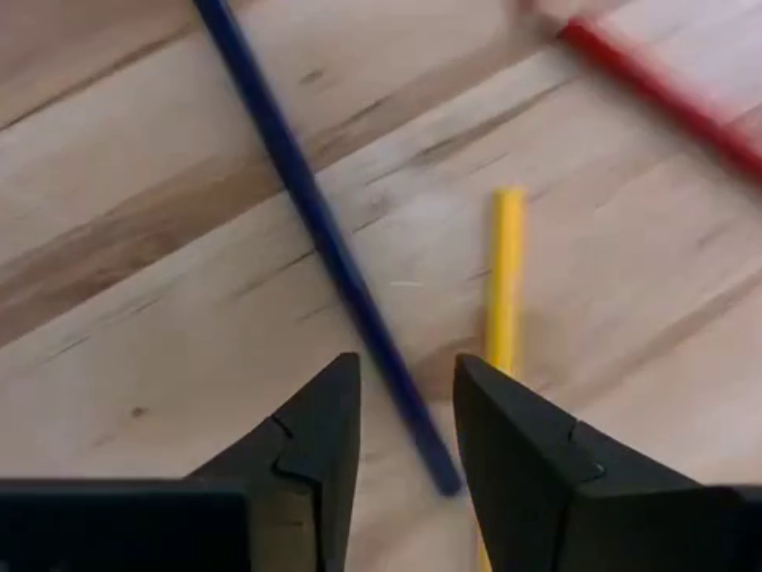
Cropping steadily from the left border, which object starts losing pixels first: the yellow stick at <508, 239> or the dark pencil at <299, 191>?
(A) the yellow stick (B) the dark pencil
(B)
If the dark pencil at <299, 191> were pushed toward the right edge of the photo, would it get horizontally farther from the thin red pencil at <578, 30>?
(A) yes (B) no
(B)
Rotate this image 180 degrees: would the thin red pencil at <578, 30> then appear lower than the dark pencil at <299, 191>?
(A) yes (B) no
(A)
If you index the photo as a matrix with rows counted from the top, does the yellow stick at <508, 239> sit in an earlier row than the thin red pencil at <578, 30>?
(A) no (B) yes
(A)
